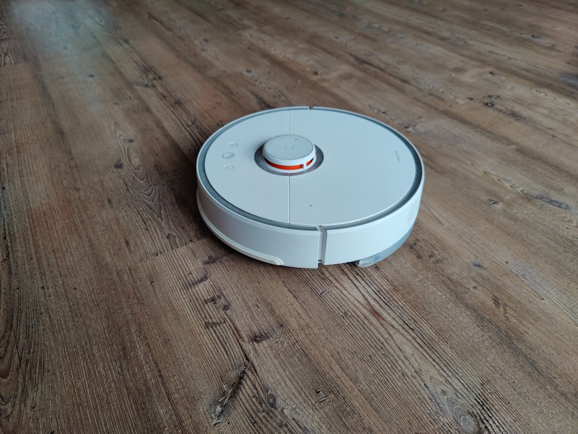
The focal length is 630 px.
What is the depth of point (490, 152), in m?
1.261
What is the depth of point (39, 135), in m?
1.294
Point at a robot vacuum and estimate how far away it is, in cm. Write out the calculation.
Position in the image: (309, 186)
Opposite edges: (198, 179), (420, 193)
Apparent size = sqrt((420 - 198)^2 + (193 - 179)^2) = 222 px
Actual size: about 34.3 cm
Distance from the camera = focal length * actual size / apparent size = 630 * 34.3 / 222 = 97.3 cm
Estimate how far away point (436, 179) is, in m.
1.177
